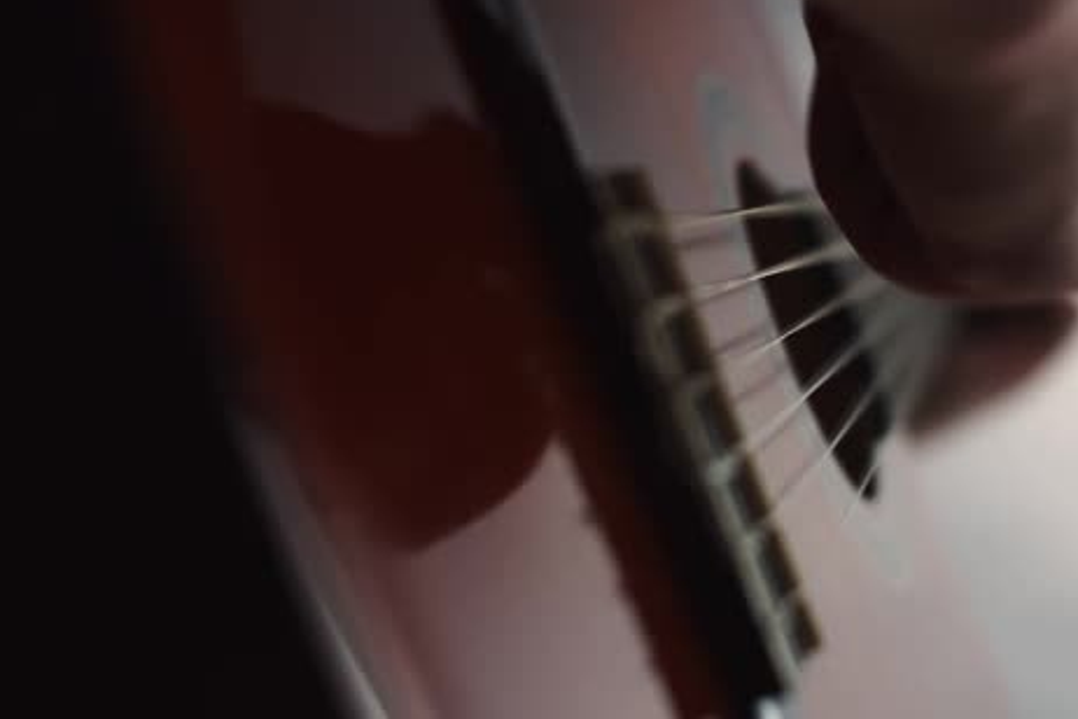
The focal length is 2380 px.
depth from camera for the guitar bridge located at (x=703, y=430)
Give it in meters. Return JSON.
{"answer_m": 0.430}
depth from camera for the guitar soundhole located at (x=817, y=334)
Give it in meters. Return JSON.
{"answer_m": 0.557}
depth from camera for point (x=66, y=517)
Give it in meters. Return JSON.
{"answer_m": 0.329}
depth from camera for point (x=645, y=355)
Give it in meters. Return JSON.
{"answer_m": 0.424}
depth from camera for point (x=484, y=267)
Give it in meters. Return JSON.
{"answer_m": 0.399}
